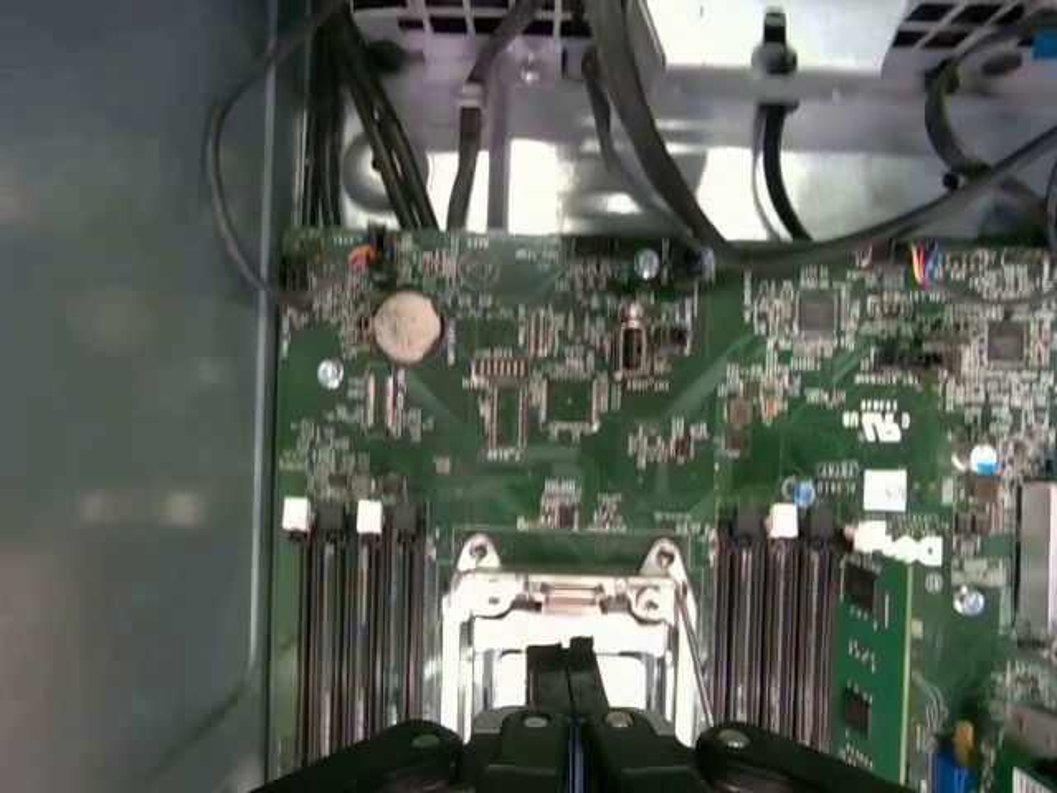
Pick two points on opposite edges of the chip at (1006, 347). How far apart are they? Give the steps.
Physical size: about 1.3 cm
Endpoints: (1006, 321), (1006, 362)
Apparent size = 362 - 321 = 41 px
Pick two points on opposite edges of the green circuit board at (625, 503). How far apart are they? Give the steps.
Physical size: about 22.5 cm
Endpoints: (276, 484), (1016, 526)
Apparent size = sqrt((1016 - 276)^2 + (526 - 484)^2) = 741 px
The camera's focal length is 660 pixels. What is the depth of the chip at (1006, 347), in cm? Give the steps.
Depth = focal length * physical size / apparent size = 660 * 1.3 / 41 = 20.9 cm
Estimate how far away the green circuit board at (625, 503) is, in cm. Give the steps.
Depth = focal length * physical size / apparent size = 660 * 22.5 / 741 = 20.0 cm
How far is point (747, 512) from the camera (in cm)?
18.1
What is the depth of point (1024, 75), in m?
0.211
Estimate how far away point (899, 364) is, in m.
0.195
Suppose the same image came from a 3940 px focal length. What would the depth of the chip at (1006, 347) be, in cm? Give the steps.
Depth = focal length * physical size / apparent size = 3940 * 1.3 / 41 = 124.9 cm
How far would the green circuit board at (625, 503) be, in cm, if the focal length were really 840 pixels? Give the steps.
Depth = focal length * physical size / apparent size = 840 * 22.5 / 741 = 25.5 cm
